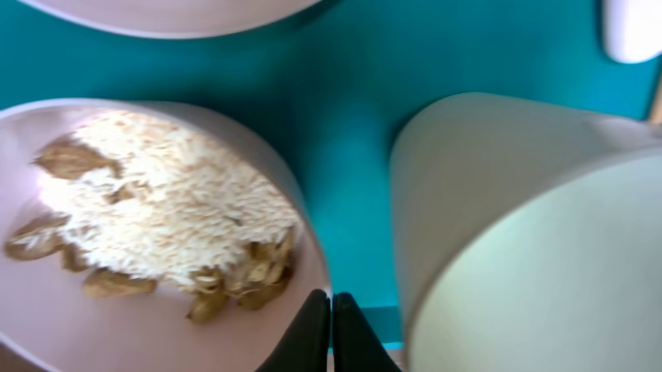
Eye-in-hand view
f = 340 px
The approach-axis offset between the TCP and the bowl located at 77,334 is 2.1 cm.
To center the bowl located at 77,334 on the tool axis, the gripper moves 9.9 cm left and 3.7 cm down.
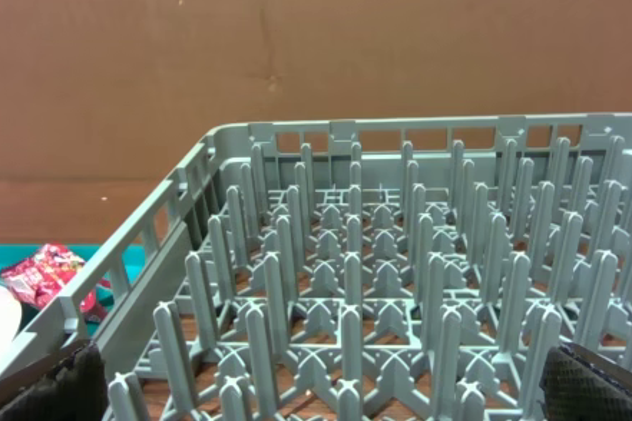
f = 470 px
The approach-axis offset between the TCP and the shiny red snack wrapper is 26.7 cm.
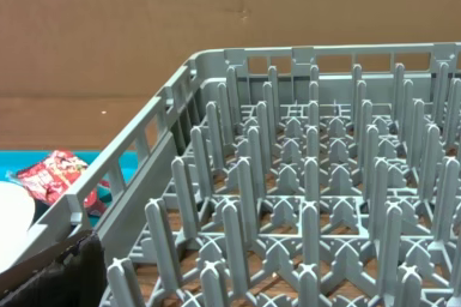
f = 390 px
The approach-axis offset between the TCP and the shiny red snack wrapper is 26.7 cm.
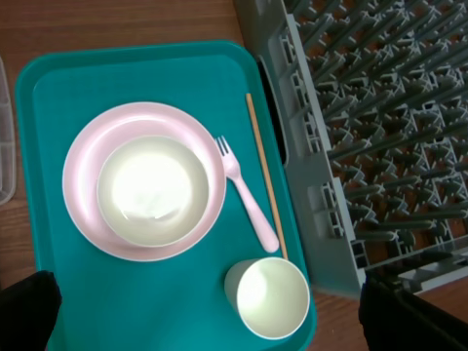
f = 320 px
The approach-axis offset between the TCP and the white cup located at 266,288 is 20.1 cm.
